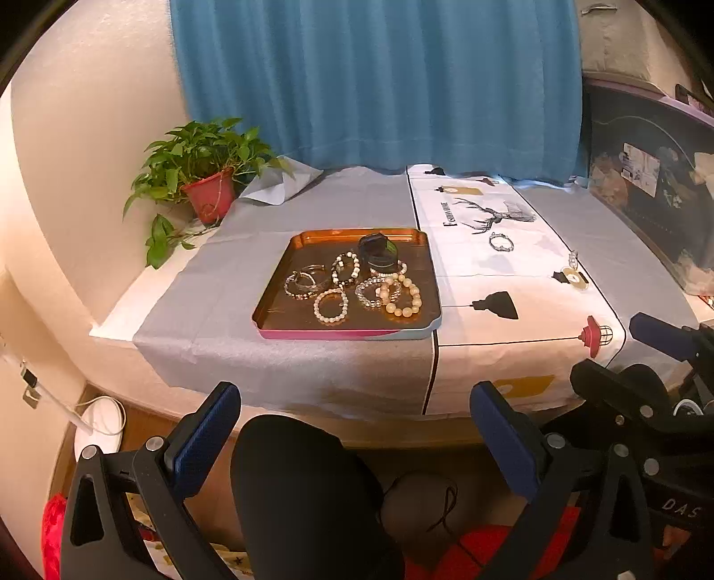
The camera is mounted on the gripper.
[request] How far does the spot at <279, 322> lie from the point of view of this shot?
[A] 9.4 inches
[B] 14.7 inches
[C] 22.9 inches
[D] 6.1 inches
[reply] B
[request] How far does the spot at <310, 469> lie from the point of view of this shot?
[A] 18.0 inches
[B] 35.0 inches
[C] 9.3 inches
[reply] C
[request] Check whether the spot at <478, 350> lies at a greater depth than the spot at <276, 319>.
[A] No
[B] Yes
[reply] A
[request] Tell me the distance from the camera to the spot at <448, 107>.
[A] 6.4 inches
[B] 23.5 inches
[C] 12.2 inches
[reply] B
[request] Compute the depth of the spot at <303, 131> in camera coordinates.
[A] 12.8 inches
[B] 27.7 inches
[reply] B
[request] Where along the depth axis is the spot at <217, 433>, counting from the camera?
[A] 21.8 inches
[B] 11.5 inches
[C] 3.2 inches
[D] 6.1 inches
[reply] C
